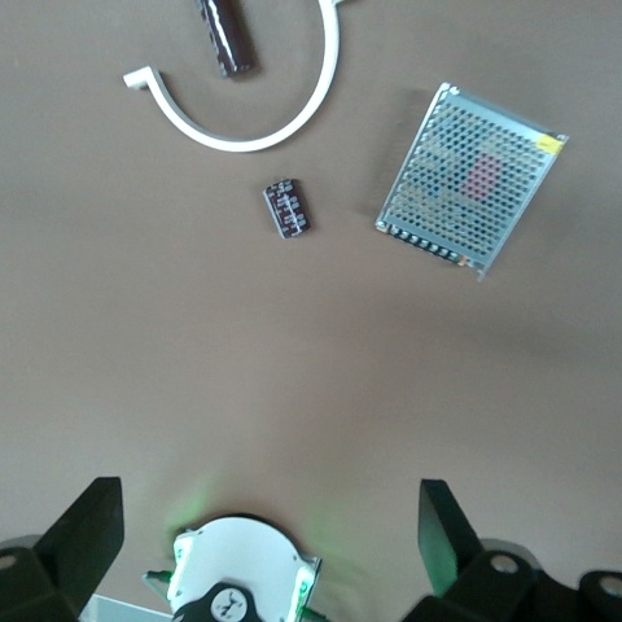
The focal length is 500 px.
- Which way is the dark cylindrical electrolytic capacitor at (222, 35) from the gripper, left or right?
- left
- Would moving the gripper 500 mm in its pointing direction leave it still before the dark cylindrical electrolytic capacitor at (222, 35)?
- no
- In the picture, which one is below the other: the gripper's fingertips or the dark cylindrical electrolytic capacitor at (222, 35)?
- the gripper's fingertips
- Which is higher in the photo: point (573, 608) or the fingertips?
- the fingertips
